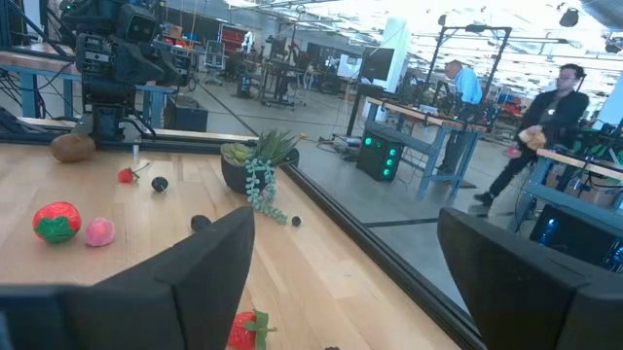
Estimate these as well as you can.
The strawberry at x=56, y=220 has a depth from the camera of 13.1 inches.
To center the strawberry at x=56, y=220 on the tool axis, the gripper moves 11.0 inches to the left and 4.3 inches down.
